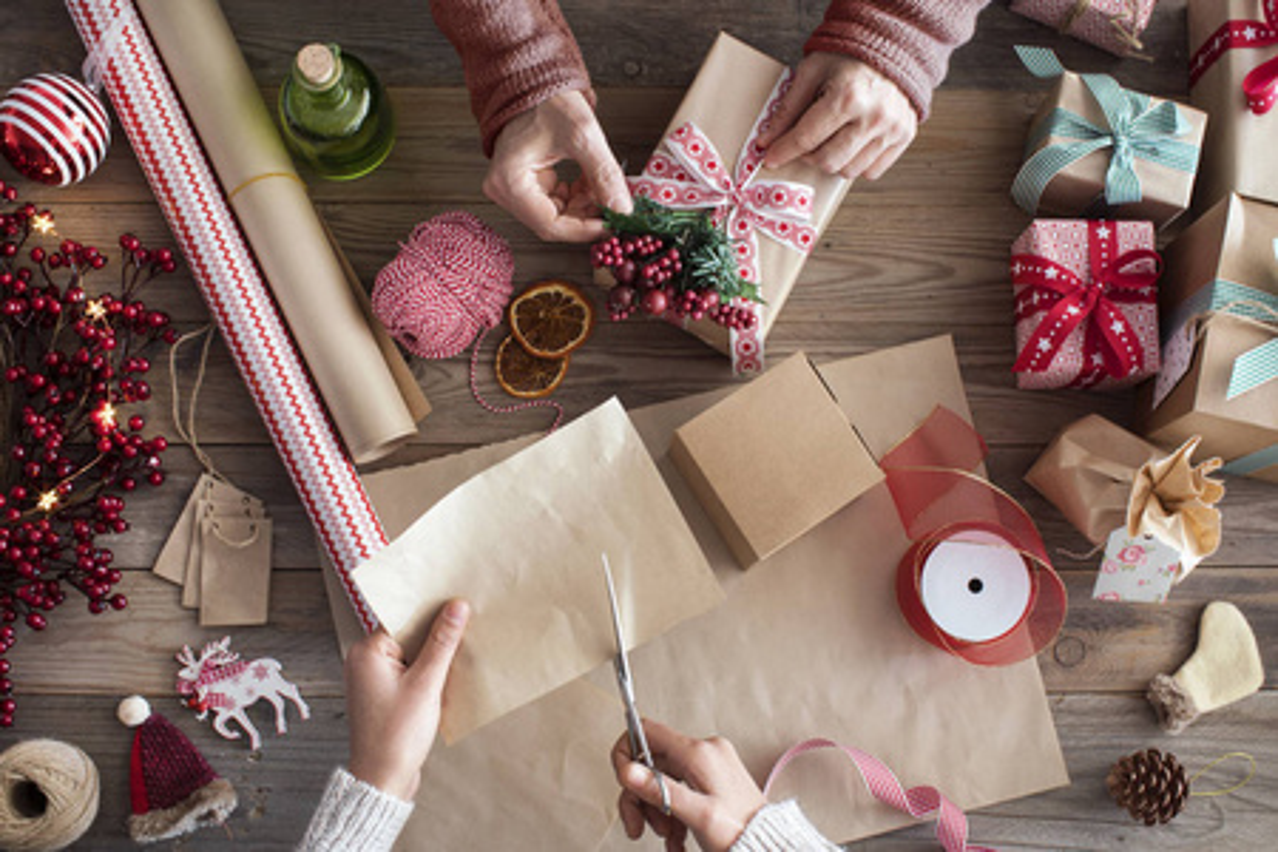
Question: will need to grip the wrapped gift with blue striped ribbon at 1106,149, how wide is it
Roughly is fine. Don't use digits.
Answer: thirteen centimetres

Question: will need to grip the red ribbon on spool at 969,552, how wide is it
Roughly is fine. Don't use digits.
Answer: eleven centimetres

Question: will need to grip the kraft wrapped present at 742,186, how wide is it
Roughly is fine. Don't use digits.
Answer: seventeen centimetres

